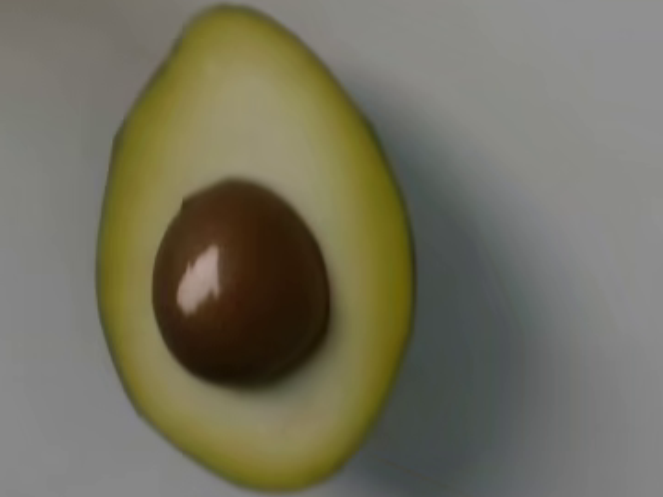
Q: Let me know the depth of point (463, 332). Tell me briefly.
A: Point (463, 332) lies at roughly 272 mm from the camera.
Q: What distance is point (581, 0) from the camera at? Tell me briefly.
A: The estimated depth of point (581, 0) from the camera is 249 mm.
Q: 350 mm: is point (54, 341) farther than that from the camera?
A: no
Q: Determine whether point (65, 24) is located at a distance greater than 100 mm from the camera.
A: yes
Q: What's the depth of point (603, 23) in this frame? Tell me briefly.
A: The z-distance from the camera to point (603, 23) is 251 mm.
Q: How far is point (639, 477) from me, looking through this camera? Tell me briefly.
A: Point (639, 477) lies at roughly 283 mm from the camera.
